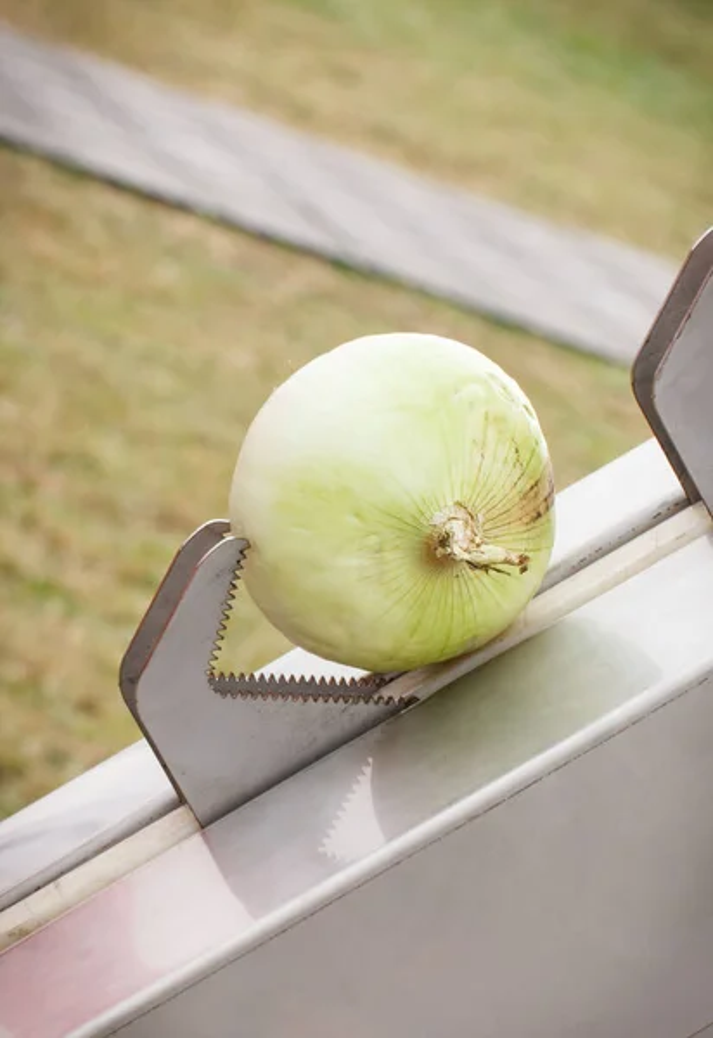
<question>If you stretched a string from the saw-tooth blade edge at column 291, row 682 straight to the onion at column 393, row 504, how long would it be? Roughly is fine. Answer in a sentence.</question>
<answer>A straight line from the saw-tooth blade edge at column 291, row 682 to the onion at column 393, row 504 would be 0.06 meters long.</answer>
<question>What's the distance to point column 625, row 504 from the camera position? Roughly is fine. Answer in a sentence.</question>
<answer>From the viewpoint of this photo, point column 625, row 504 is 0.71 meters away.</answer>
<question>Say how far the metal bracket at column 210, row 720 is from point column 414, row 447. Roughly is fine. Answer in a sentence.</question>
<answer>Between the metal bracket at column 210, row 720 and point column 414, row 447, the distance is 0.10 meters.</answer>
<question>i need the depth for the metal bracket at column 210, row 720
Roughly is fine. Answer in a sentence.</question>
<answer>Relative to the camera, the metal bracket at column 210, row 720 sits at a depth of 0.62 meters.</answer>
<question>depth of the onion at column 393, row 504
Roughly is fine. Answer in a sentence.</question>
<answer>The estimated depth of the onion at column 393, row 504 from the camera is 0.62 meters.</answer>
